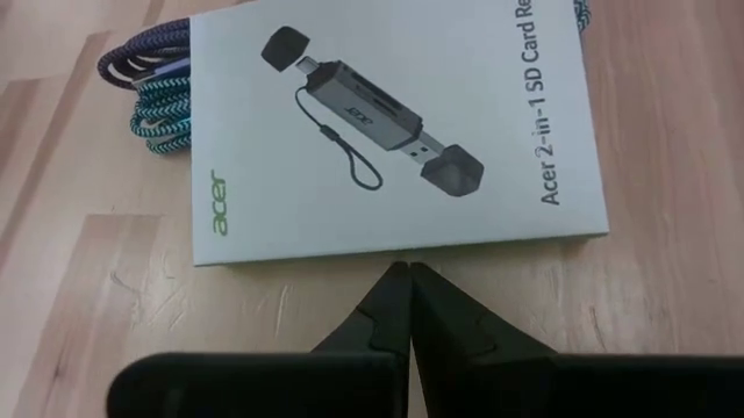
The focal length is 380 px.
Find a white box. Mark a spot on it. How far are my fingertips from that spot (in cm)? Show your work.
Where the fingertips would meet: pixel (410, 275), depth ≈ 10.9 cm
White box: pixel (456, 56), depth ≈ 10.3 cm
Ahead = object depth - fingertip depth = 10.3 - 10.9 = -0.6 cm
Right of the fingertips ≈ 1.2 cm
Down from the fingertips ≈ -6.1 cm
Straight-line distance = √(ahead² + right² + down²) = √((-0.6)² + 1.2² + (-6.1)²) = 6.2 cm
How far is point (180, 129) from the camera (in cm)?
14.2
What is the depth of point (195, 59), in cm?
12.3
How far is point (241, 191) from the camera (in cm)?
11.3
